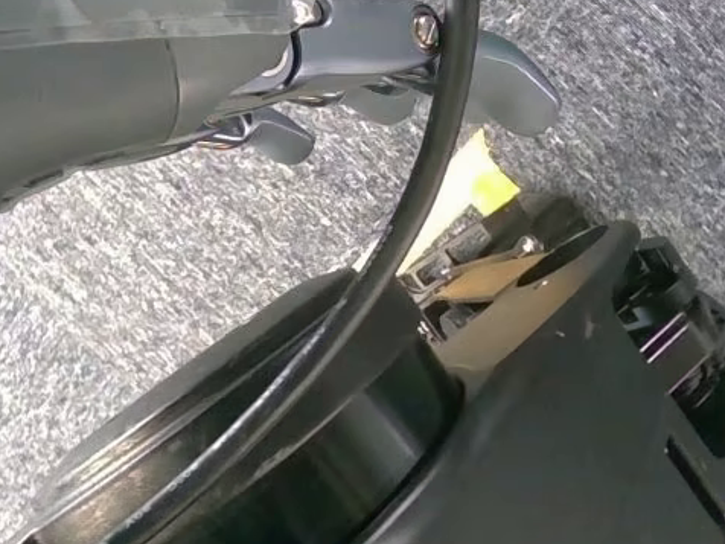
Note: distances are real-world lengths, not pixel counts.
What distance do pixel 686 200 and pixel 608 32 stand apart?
0.175 metres

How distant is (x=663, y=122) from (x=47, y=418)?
840 mm

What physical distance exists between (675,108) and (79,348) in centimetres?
74.8

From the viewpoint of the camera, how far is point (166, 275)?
31.59 inches

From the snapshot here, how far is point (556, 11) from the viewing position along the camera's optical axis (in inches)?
24.05

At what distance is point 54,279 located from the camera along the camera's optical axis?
839 mm

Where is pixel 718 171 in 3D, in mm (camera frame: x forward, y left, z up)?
(609, -335, 95)

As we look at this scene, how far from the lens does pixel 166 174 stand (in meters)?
0.767

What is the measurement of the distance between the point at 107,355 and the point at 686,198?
0.702 m

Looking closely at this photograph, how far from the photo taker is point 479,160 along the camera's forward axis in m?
0.652

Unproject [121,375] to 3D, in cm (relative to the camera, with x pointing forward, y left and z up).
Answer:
(86.0, 31.1, -13.4)

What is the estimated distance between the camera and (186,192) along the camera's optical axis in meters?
0.766

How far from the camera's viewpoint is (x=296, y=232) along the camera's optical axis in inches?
29.33

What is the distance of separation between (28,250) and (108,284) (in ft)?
0.370

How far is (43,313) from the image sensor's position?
0.857m

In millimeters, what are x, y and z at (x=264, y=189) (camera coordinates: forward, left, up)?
(741, 109, 91)

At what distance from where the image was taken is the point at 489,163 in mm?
654

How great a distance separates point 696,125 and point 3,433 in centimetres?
94.8
